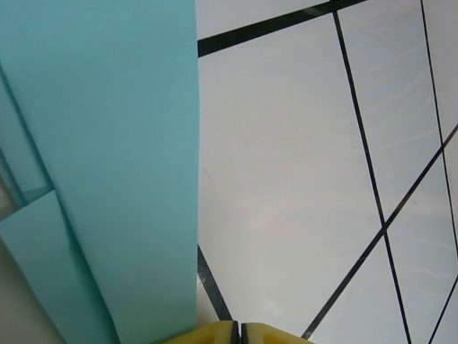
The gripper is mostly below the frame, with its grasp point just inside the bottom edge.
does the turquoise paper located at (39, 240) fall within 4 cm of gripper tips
No

